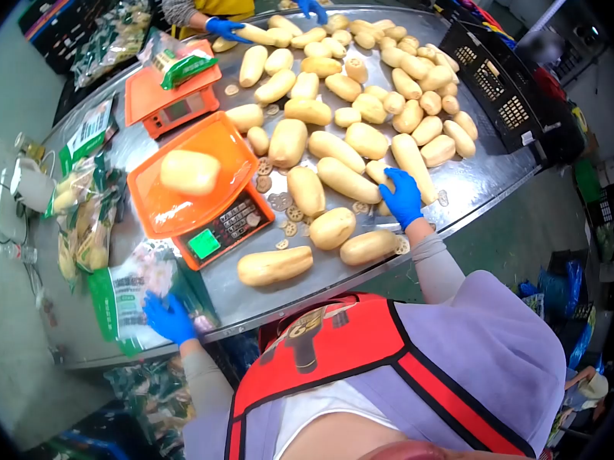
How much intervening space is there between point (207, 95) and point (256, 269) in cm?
48.6

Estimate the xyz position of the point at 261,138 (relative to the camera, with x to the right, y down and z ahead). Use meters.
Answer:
(-0.112, -0.228, 0.550)

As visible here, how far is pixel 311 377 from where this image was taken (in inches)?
8.30

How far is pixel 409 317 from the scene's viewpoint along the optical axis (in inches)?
9.16

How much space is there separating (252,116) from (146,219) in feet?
1.17

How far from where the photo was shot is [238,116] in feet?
1.74

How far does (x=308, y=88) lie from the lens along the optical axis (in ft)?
1.88

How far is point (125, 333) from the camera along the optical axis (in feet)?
1.43

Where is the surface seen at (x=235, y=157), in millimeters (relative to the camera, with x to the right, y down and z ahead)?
(-147, -150, 459)

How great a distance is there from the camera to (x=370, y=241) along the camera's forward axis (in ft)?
1.68

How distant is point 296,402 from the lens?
19.6 cm

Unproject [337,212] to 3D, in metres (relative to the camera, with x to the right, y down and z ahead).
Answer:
(0.068, -0.038, 0.530)

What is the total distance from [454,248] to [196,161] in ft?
5.12

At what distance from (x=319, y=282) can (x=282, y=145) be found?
338 millimetres

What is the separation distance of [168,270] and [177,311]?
0.10m

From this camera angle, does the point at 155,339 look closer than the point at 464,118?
Yes

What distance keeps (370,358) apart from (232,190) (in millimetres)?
394

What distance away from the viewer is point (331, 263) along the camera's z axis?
21.98 inches

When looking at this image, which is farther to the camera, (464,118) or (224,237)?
(464,118)

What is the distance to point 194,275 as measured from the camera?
506 mm
